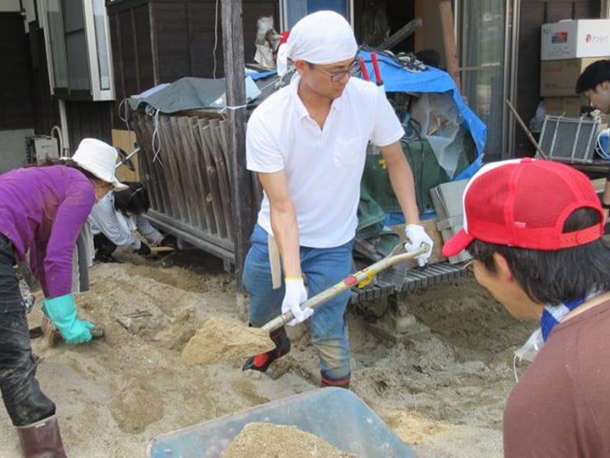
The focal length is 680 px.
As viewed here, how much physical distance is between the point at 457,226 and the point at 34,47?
22.9 feet

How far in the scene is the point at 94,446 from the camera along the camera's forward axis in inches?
123

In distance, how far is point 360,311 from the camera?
5011mm

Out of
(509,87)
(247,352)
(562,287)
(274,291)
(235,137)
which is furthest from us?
(509,87)

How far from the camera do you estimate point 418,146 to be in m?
4.71

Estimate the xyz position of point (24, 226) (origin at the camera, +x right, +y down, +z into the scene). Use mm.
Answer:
(-1212, -9, 2971)

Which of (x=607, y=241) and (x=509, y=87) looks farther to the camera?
(x=509, y=87)

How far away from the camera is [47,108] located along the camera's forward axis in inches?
364

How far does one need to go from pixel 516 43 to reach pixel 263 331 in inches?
234

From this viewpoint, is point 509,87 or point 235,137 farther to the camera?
point 509,87

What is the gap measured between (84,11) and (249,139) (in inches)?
207

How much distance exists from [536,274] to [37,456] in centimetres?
238

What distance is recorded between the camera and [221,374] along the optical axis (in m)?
3.86

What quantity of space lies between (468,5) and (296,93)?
5.17m

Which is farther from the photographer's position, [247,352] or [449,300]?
[449,300]

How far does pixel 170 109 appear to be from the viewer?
5.25 m

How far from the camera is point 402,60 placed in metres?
4.88

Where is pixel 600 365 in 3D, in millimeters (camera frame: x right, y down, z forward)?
(502, 231, 1143)

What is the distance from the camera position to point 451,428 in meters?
3.41

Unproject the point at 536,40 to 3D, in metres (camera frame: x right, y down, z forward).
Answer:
(2.65, -2.15, 7.70)

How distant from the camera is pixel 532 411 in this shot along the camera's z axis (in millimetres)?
1179

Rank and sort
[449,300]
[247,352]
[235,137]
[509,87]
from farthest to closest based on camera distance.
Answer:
[509,87], [449,300], [235,137], [247,352]

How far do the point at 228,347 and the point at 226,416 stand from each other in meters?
0.35
